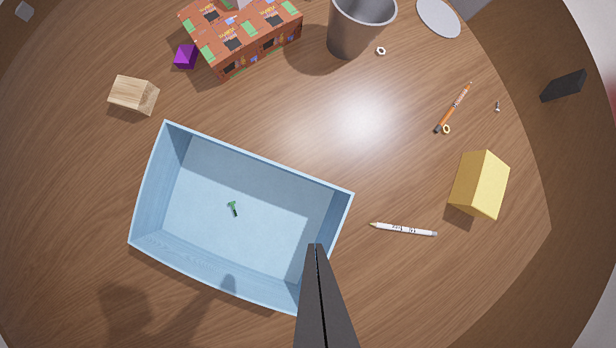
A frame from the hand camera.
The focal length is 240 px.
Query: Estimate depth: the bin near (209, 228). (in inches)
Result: about 11.5in
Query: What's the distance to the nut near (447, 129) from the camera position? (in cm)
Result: about 32.6cm
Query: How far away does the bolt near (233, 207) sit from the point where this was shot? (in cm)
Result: about 28.9cm
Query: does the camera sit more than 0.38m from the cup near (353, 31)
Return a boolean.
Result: false
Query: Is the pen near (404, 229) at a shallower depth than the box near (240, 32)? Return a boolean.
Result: false
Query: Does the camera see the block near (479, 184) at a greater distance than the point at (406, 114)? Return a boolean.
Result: false
